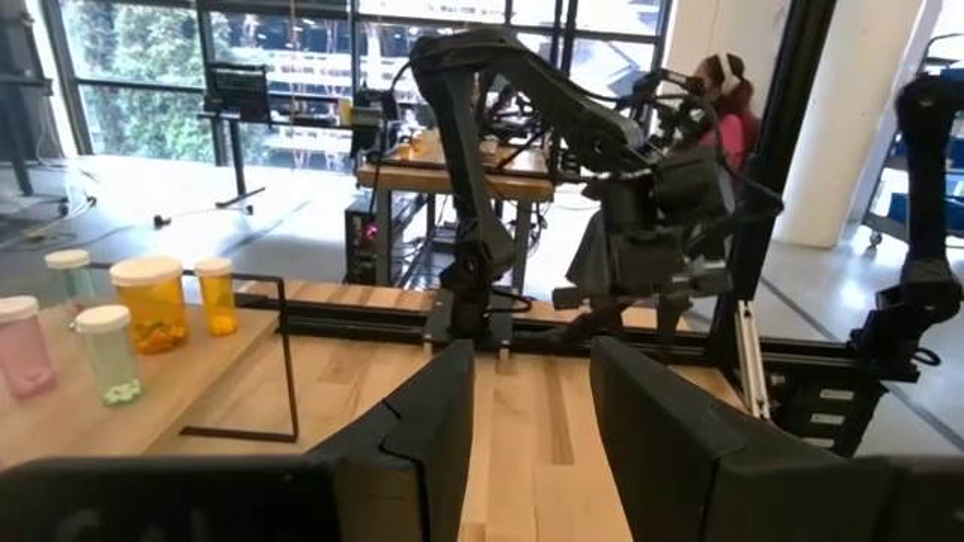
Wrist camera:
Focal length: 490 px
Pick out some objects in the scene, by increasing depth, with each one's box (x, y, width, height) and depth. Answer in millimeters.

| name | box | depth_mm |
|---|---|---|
| green pill bottle | [75, 306, 67, 100] | 297 |
| wooden shelf | [0, 307, 277, 160] | 298 |
| pink pill bottle | [0, 297, 57, 102] | 312 |
| orange pill bottle | [110, 256, 80, 99] | 352 |
| wooden workbench | [0, 283, 738, 259] | 489 |
| wooden workbench | [355, 142, 199, 152] | 1878 |
| black computer tower | [345, 194, 83, 91] | 2595 |
| black monitor stand | [154, 62, 119, 167] | 3711 |

